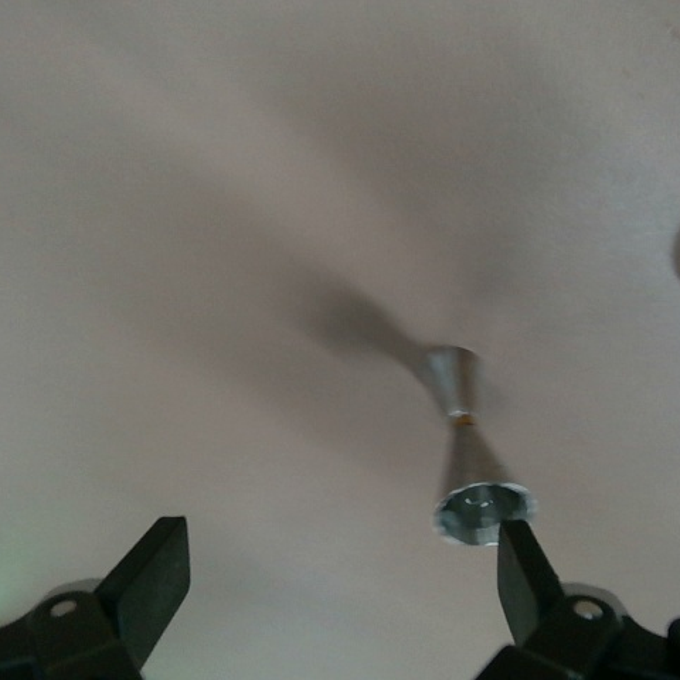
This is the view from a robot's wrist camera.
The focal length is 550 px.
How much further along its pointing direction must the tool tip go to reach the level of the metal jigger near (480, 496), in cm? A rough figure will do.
11
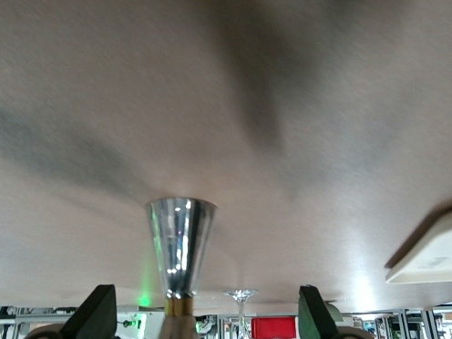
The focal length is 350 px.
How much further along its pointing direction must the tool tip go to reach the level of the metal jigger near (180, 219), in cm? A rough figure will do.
2
